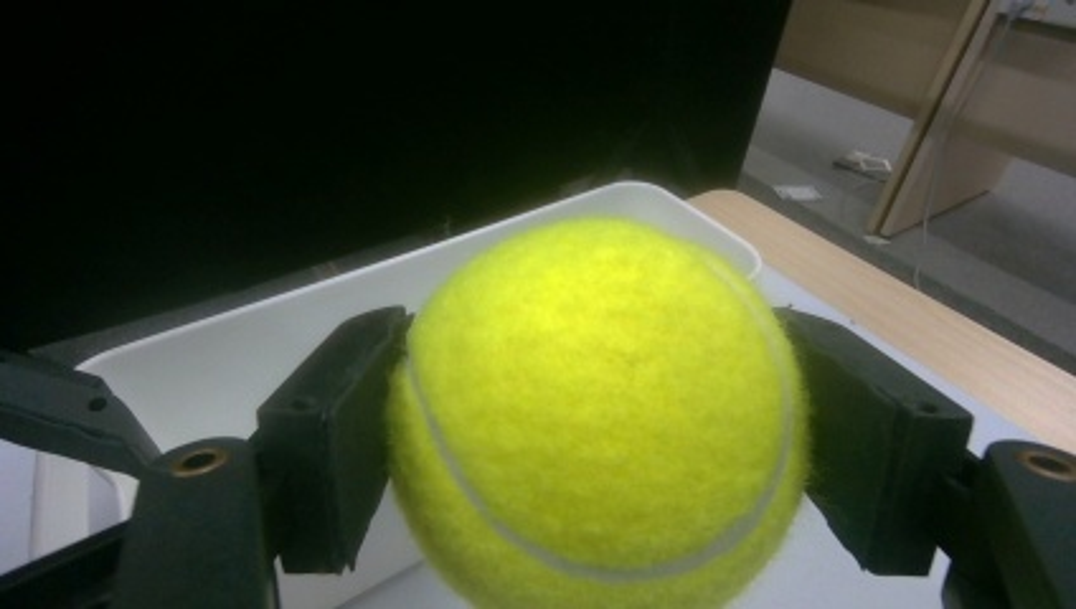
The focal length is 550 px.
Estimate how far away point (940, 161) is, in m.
1.429
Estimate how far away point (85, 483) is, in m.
0.197
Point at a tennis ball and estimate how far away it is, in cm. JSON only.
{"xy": [600, 437], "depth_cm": 7.3}
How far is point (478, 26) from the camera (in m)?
1.078
